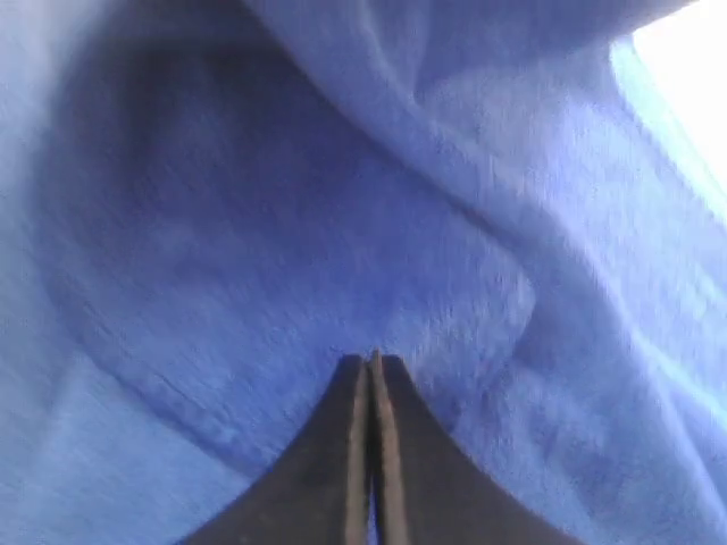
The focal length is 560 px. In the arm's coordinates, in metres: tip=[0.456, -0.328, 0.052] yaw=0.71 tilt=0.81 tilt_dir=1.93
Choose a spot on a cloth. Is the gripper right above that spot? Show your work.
Cloth: at (541, 324)
Going straight down, the gripper lands at: (327, 410)
Gap right in the image ≈ 0.063 m
Gap up in the image ≈ 0.027 m
Image right, in the arm's axes = (cos(yaw), sin(yaw)) = (cos(0.71), sin(0.71)) = (0.758, 0.652)
Image up, in the arm's axes = (-sin(yaw), cos(yaw)) = (-0.652, 0.758)
Move = gap right × image right + gap up × image up = 0.063 × (0.758, 0.652) + 0.027 × (-0.652, 0.758) = (0.030, 0.062) m
Goal = tip + move = (0.456, -0.328) + (0.030, 0.062) = (0.486, -0.266) m
Length of the move = √(0.030² + 0.062²) = 0.069 m
Lined up (within 0.02 m)? 0.069 ≥ 0.02, so no
